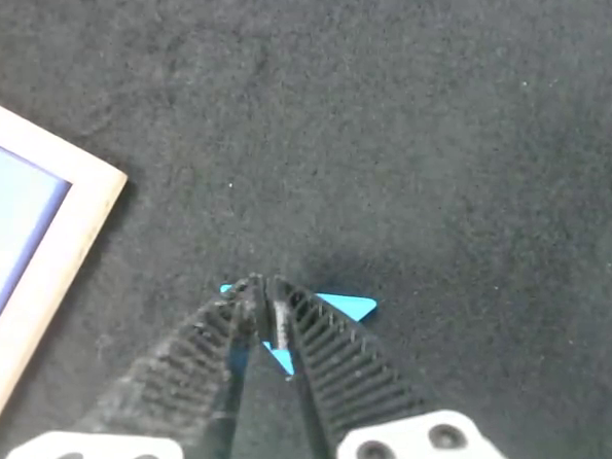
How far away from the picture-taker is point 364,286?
0.501 feet

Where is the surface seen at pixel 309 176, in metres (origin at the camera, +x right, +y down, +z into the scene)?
(0.001, -0.017, 0.150)

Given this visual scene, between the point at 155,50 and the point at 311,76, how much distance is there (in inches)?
1.93

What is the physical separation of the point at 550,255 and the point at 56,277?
0.519 ft

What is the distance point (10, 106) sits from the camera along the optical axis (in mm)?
143

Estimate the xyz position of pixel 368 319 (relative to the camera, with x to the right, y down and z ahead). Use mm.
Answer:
(21, 29, 153)

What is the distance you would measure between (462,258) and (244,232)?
0.237 ft

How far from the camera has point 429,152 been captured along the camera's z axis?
15.4cm

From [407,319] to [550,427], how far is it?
0.203 ft

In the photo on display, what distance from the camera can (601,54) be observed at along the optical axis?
0.517 ft

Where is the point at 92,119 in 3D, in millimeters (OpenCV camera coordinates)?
(-66, -34, 145)

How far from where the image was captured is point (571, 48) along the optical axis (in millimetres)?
157

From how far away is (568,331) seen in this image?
15.9 centimetres

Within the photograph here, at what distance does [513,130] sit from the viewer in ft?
0.51

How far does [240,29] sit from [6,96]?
74 millimetres

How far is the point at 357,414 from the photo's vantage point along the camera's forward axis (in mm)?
84

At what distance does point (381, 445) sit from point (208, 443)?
0.03 m

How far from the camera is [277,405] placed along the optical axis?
150 mm
